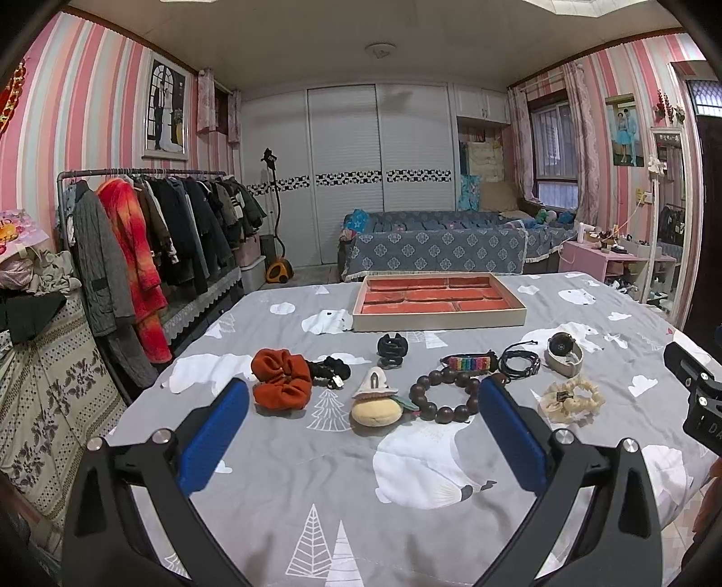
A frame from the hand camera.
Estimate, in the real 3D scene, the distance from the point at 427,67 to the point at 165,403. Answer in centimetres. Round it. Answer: I get 403 cm.
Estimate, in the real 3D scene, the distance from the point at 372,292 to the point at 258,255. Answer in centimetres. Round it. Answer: I get 287 cm.
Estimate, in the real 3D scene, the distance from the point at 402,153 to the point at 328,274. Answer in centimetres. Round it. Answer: I get 191 cm.
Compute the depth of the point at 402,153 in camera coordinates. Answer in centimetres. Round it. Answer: 335 cm.
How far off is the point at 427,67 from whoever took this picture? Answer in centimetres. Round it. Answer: I'd say 260 cm.
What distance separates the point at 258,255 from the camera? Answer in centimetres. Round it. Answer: Depth: 321 cm.
